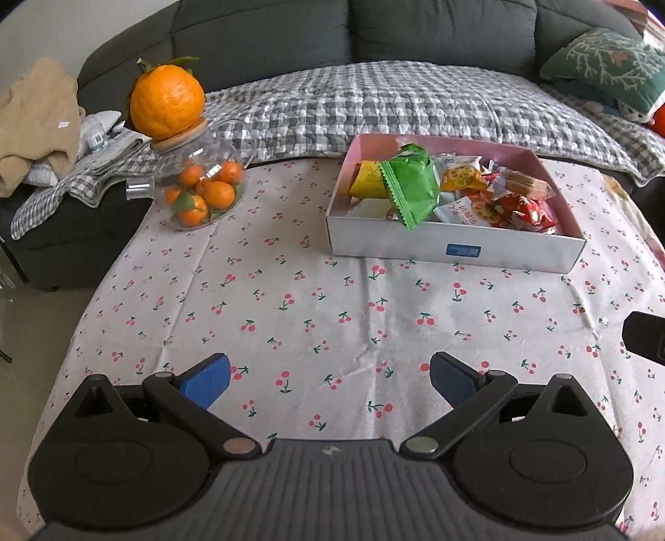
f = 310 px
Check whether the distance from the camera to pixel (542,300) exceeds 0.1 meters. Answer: yes
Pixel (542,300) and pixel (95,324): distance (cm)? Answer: around 49.0 centimeters
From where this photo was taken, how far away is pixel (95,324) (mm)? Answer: around 301 millimeters
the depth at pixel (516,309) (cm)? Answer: around 23.2 centimeters
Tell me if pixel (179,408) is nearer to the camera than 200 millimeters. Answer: yes
